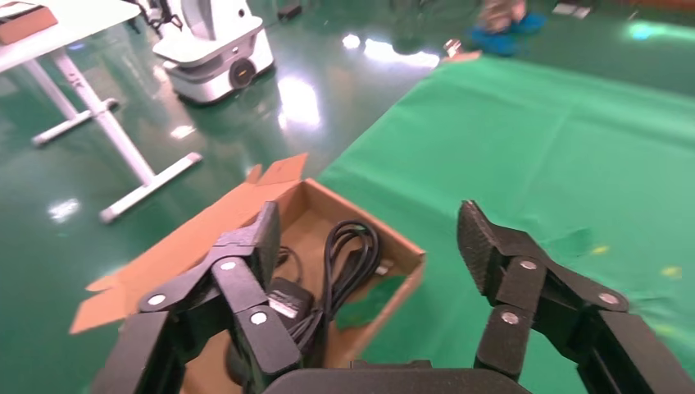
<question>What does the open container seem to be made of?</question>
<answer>It seems to be made of cardboard.</answer>
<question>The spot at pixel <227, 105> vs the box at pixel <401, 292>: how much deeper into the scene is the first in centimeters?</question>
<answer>By about 169.4 centimeters.</answer>
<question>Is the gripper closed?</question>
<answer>No, its fingers are spread apart.</answer>
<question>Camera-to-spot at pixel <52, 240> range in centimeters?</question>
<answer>About 149.2 centimeters from the camera.</answer>
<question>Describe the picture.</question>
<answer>A black gripper is above an open box holding a coiled dark cable and other items, beside a green cloth-like surface, with a shiny green floor, a white table and a white wheeled machine in the background.</answer>
